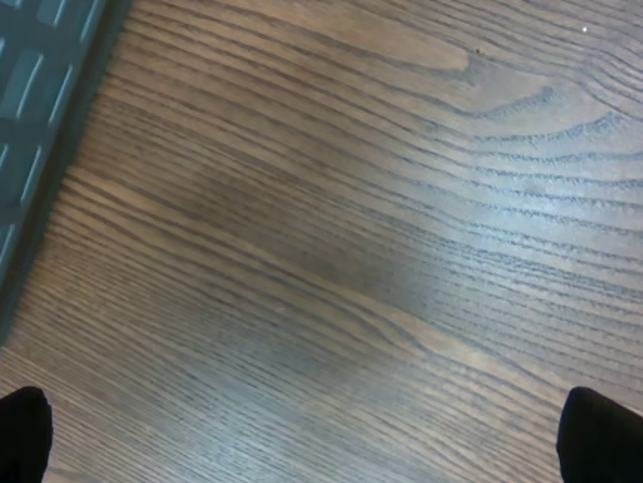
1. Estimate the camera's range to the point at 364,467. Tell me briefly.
Close to 9.9in.
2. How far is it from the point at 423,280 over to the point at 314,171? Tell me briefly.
Approximately 3.0in.
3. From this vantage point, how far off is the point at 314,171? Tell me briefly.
The depth is 9.3in.
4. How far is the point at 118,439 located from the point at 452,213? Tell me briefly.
That's roughly 8.5in.
